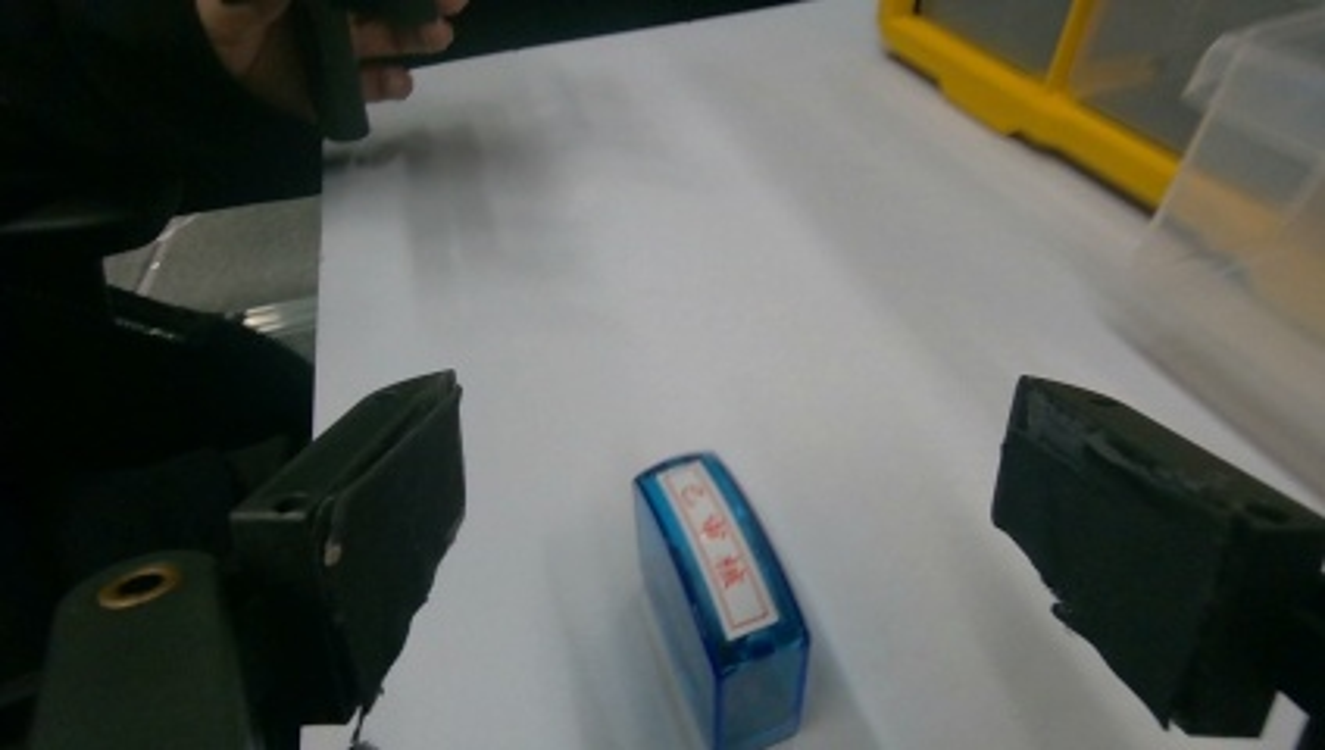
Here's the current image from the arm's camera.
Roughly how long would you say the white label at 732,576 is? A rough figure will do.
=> 4 cm.
